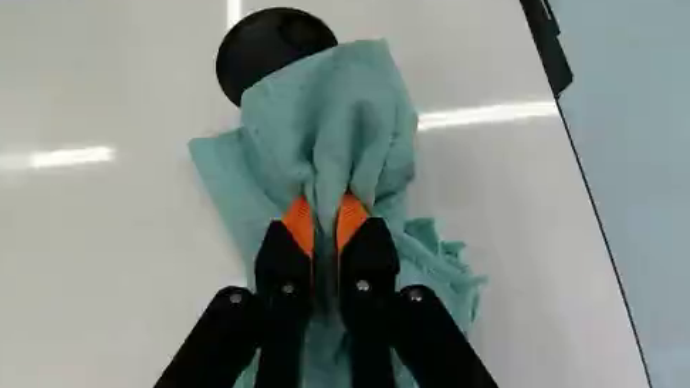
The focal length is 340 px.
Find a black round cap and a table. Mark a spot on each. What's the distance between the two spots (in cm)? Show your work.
Black round cap: at (271, 50), depth ~ 24.9 cm
Table: at (41, 265), depth ~ 21.0 cm
Offset in the image plane ~ 20.1 cm
Depth offset = 24.9 - 21.0 = 3.9 cm
Total distance = sqrt(offset in the image plane**2 + depth offset**2) = sqrt(20.1**2 + 3.9**2) = 20.5 cm
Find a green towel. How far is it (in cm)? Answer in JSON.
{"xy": [331, 117], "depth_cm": 15.7}
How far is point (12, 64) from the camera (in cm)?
25.0
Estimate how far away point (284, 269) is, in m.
0.122
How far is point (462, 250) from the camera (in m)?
0.209
